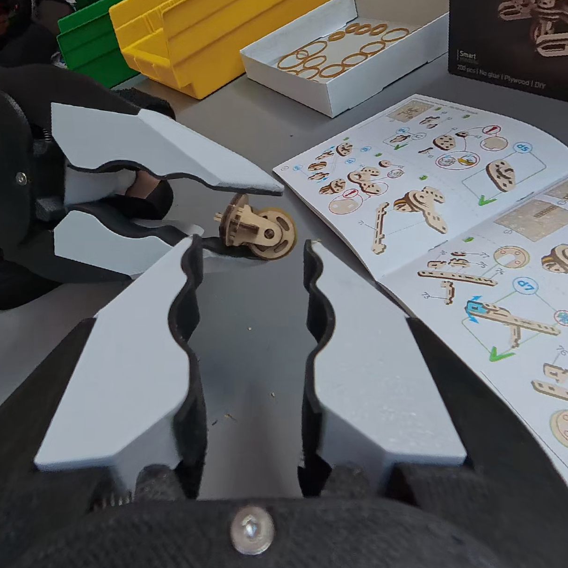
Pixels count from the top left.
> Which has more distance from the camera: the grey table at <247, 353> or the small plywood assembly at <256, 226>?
grey table
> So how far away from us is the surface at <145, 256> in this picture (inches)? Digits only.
6.4
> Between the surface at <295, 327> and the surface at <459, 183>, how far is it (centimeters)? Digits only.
13.3
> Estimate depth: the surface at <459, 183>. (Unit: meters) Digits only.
0.234
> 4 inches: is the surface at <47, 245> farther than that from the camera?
Yes.
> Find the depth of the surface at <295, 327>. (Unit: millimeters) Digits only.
215
